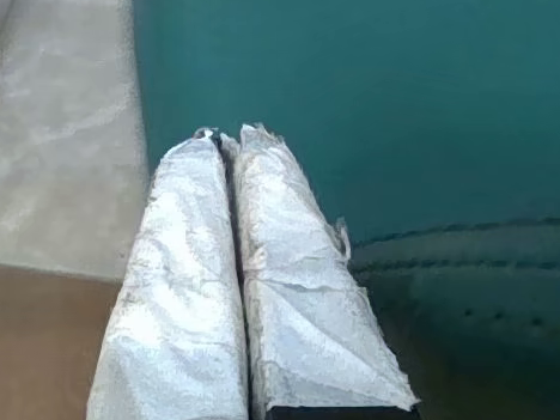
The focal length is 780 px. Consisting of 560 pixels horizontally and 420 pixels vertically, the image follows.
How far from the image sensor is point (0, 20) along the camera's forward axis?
1249 mm

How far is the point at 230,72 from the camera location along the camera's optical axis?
0.365 meters

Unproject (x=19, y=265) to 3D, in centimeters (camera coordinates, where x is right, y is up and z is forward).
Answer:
(-33.8, -7.2, 97.5)

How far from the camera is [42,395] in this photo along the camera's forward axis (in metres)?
0.878

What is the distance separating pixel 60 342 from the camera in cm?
92.1

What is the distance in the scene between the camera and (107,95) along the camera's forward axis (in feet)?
3.875

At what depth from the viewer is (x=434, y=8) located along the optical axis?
0.397 meters

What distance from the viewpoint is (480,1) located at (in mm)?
403

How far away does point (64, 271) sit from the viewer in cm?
97.9

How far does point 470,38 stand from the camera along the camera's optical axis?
38.7cm

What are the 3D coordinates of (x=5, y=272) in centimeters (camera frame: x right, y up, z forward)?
(-35.3, -8.1, 96.4)

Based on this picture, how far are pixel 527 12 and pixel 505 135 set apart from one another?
79 millimetres

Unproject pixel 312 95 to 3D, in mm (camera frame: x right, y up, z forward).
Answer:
(14, 52, 362)
